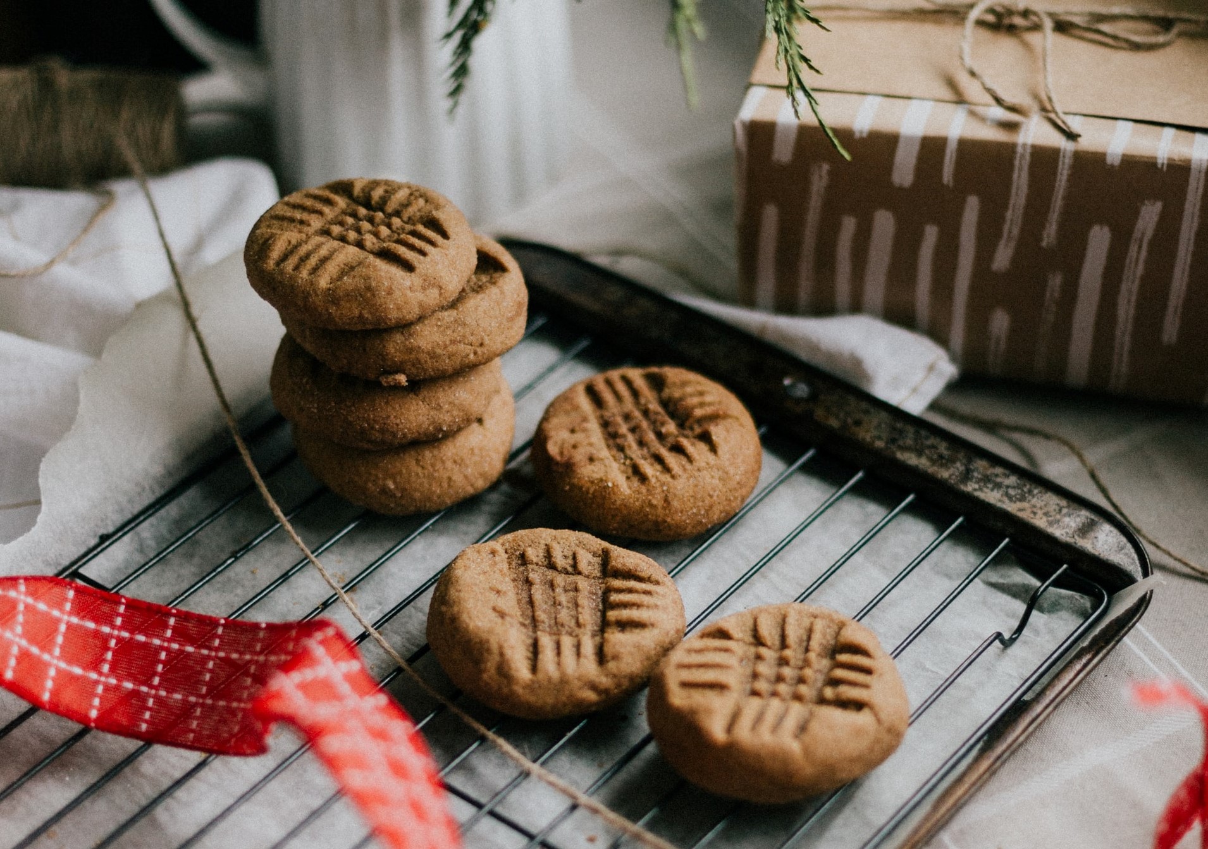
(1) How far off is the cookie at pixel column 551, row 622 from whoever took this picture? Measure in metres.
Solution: 0.384
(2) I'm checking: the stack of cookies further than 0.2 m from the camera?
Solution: yes
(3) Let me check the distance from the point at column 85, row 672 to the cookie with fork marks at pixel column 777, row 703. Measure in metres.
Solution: 0.152
